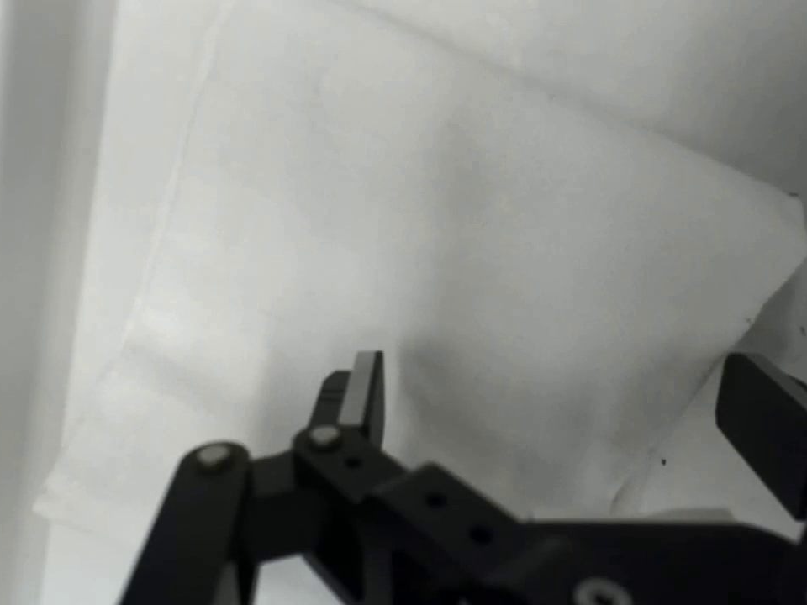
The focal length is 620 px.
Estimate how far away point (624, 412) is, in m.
0.162
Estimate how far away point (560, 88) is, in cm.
17.6
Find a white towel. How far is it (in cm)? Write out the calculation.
Position in the image: (419, 215)
Endpoints: (157, 246), (656, 437)
Span in pixels = sqrt((656 - 157)^2 + (437 - 246)^2) = 534 px
Physical span ≈ 14.4 cm
Depth = focal length * physical span / span in pixels = 620 * 14.4 / 534 = 16.7 cm
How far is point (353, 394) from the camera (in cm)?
13.3
